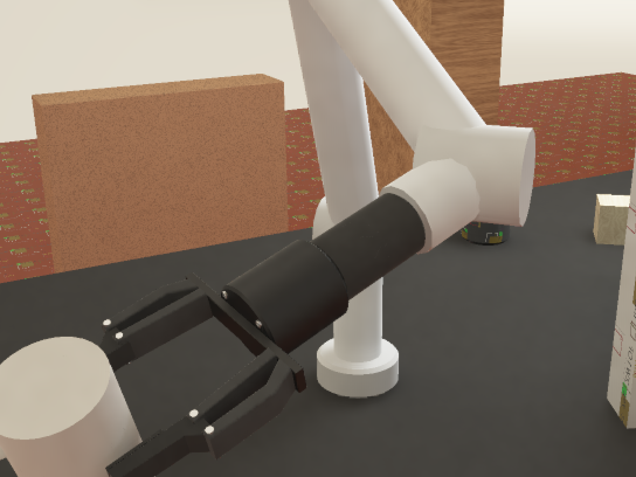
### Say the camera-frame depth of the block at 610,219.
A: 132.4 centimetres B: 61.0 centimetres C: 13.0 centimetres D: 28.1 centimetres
A

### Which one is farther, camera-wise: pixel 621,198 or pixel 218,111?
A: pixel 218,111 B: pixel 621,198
A

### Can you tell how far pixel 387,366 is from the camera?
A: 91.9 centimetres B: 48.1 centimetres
A

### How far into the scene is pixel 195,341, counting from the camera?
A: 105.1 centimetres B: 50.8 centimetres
A

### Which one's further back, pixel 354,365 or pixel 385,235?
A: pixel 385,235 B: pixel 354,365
B

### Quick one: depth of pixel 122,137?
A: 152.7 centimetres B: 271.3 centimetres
B

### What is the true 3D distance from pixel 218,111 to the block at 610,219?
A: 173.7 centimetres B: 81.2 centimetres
A

